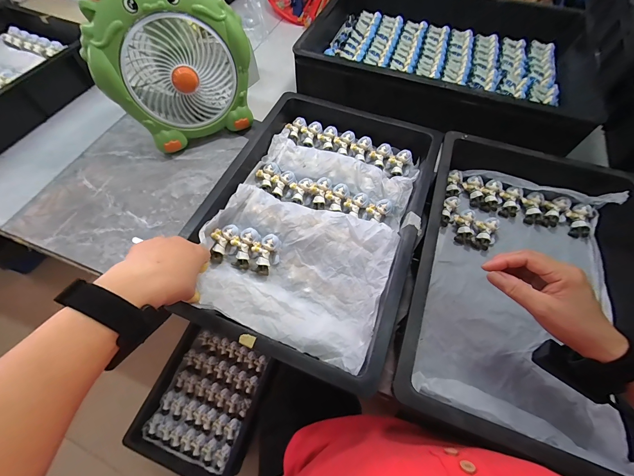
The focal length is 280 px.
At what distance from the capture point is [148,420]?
0.823 m

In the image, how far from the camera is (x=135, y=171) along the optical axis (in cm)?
55.4

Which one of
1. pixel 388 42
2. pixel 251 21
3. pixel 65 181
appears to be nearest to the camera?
pixel 65 181

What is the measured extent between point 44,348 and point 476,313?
0.476m

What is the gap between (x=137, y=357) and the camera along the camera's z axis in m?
1.211

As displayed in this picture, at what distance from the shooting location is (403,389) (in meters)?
0.296

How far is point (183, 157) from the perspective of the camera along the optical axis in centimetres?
57.8

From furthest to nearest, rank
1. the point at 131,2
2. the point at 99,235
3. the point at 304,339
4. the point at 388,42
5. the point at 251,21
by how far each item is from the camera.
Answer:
the point at 251,21 > the point at 388,42 > the point at 99,235 > the point at 131,2 > the point at 304,339

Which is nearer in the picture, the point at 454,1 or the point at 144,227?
the point at 144,227

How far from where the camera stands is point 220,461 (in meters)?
0.770

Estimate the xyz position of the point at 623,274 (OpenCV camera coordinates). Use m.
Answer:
(0.404, 0.048, 0.363)

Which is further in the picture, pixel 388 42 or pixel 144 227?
pixel 388 42

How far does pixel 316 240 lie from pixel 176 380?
0.771 meters

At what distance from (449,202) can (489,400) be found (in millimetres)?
303

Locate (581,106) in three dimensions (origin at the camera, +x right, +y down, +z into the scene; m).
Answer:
(0.479, -0.239, 0.500)

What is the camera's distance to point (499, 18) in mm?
619

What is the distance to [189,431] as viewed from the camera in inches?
32.19

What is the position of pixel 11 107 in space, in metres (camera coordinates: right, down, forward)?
(-0.611, -0.260, 0.550)

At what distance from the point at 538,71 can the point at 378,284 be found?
23.85 inches

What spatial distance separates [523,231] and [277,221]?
41.4cm

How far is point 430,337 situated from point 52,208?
68.7cm

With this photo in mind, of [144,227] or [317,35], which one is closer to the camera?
[144,227]

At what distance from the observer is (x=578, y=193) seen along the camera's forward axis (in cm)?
42.8
